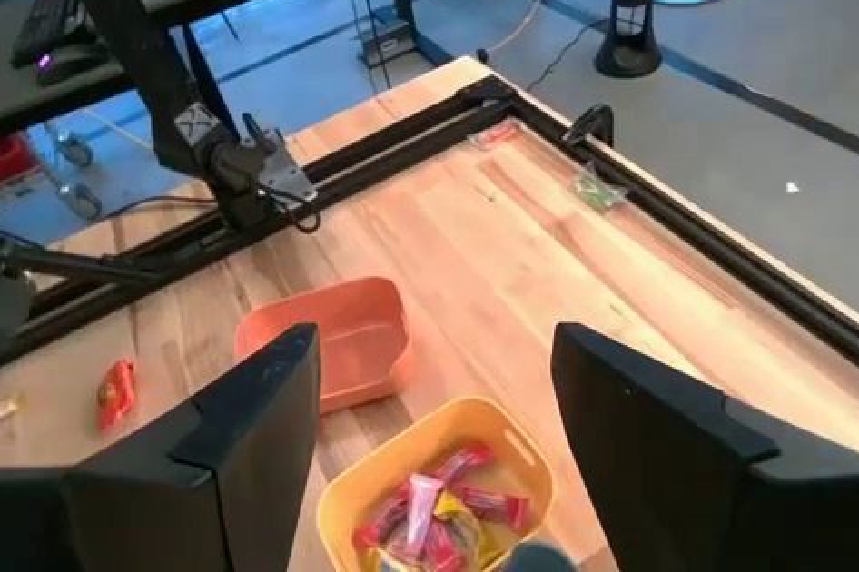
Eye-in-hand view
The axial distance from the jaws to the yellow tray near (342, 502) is 24.1 cm.
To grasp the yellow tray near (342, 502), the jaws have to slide left.
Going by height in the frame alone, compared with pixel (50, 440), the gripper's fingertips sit higher.
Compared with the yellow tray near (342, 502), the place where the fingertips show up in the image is higher.
